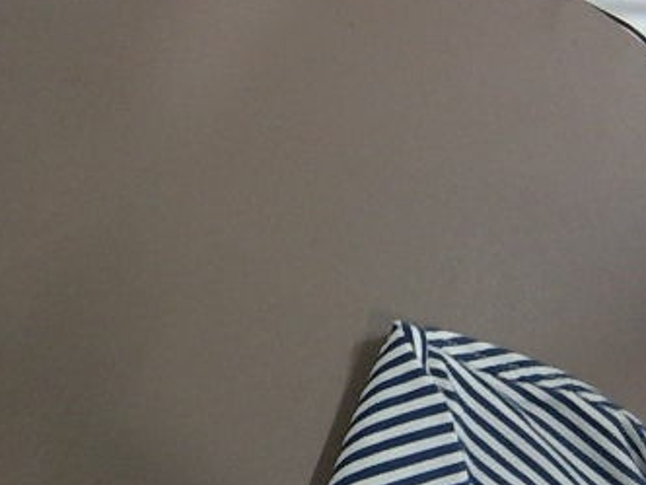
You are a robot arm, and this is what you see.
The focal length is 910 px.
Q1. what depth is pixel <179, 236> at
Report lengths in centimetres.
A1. 30.4 cm

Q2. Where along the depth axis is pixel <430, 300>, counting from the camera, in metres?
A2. 0.342 m

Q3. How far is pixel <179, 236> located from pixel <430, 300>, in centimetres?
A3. 9.9 cm

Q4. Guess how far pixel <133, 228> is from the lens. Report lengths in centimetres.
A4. 29.7 cm

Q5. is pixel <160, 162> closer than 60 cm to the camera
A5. Yes

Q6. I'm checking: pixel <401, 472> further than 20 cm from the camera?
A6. Yes

